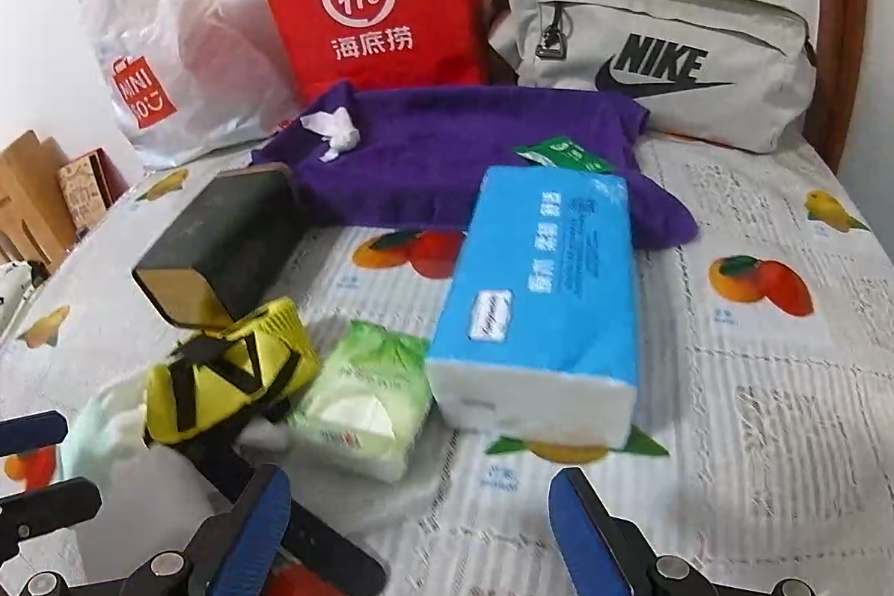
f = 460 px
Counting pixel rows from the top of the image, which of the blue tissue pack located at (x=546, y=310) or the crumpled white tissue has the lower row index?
The crumpled white tissue.

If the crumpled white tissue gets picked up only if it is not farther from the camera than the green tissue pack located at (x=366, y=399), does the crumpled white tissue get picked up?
No.

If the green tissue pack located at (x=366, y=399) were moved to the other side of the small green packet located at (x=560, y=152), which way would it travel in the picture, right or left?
Right.

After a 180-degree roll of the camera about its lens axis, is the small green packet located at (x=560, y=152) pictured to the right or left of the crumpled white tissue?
Left.

